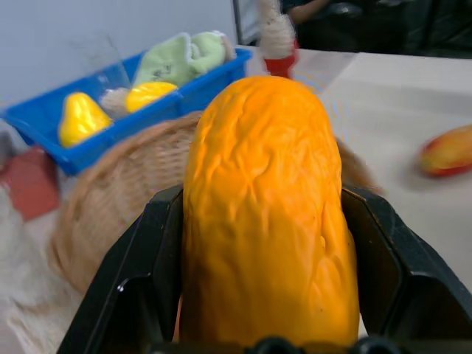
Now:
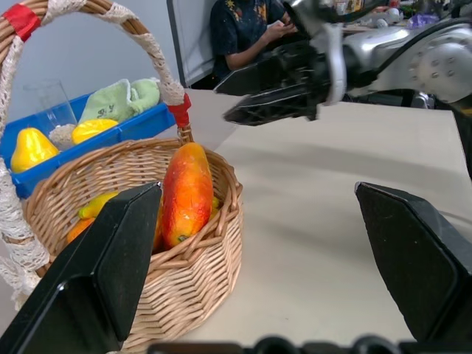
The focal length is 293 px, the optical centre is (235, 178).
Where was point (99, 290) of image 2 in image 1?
on the gripper
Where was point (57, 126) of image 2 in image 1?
[110, 90]
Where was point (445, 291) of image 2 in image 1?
on the gripper
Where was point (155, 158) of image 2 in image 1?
hidden
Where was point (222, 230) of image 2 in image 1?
hidden
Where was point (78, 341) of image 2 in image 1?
on the gripper
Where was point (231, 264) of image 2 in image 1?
hidden
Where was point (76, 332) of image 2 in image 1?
on the gripper
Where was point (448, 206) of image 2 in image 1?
out of view
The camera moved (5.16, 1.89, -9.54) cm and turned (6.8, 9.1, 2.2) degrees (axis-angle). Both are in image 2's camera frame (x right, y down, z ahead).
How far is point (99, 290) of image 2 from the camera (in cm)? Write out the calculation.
Same point in image 1: it moves with the camera, so can't triangulate
Depth ~ 6.0 cm
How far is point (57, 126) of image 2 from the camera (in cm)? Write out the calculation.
Same point in image 1: (110, 90)
Lens distortion: small
With the camera's turn undone = (110, 90) rotated by (-6.8, -9.1, -2.2) degrees = (52, 127)
Parallax in x = 52 - 57 = -5 px, too small to triangulate
Depth ~ 59.7 cm
